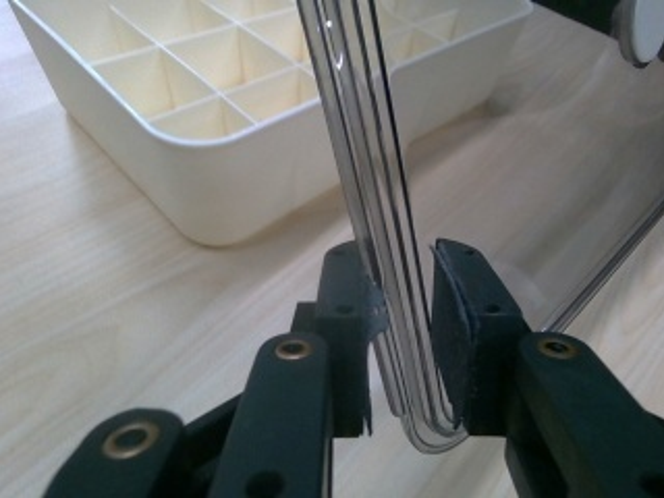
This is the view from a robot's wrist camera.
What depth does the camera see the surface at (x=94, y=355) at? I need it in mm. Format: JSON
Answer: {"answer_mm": 202}
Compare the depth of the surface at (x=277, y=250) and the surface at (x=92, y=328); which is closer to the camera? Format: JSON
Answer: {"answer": "surface at (x=92, y=328)"}
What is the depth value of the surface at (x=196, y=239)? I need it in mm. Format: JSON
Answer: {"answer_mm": 240}
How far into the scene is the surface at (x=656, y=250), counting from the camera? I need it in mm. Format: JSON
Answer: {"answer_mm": 278}
